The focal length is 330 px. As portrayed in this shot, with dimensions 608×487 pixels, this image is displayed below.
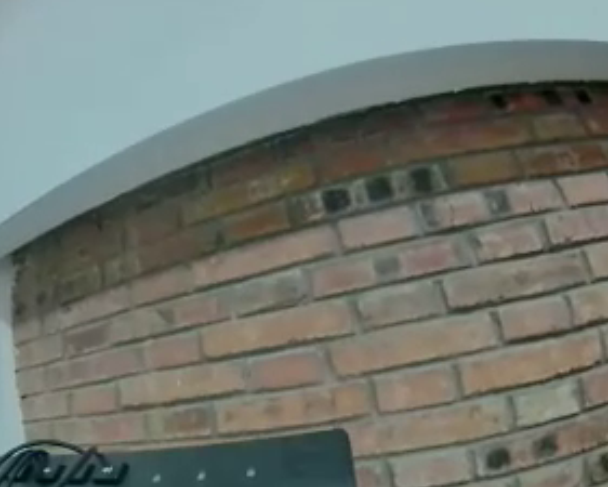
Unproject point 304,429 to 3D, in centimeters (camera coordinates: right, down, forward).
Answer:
(0.9, 25.5, 41.0)

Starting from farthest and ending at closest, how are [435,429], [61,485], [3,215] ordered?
[3,215], [435,429], [61,485]

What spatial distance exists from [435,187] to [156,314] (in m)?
0.484

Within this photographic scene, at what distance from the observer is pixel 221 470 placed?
0.083 m

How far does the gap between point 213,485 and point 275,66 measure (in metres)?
0.463

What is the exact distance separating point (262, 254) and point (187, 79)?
275mm

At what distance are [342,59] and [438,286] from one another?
12.57 inches

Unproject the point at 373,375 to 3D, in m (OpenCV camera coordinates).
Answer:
(0.101, 0.175, 0.430)

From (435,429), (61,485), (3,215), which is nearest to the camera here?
(61,485)

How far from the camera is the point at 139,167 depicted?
47.9 centimetres

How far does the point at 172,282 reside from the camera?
512 millimetres

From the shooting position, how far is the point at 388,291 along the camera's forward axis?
1.534 feet

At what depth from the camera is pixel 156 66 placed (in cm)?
46.0

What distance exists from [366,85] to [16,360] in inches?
32.67

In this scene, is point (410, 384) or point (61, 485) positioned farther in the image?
point (410, 384)

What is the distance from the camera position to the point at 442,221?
49.4 centimetres

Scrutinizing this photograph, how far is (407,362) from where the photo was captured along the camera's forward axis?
0.429 m

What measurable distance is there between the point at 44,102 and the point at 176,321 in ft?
1.568

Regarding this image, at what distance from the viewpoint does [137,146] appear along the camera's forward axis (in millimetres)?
433

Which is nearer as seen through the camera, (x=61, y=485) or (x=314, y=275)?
(x=61, y=485)

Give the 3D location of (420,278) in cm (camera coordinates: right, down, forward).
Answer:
(16.6, 4.4, 47.0)

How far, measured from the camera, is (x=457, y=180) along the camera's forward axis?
0.514 m

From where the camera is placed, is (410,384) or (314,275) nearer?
(410,384)
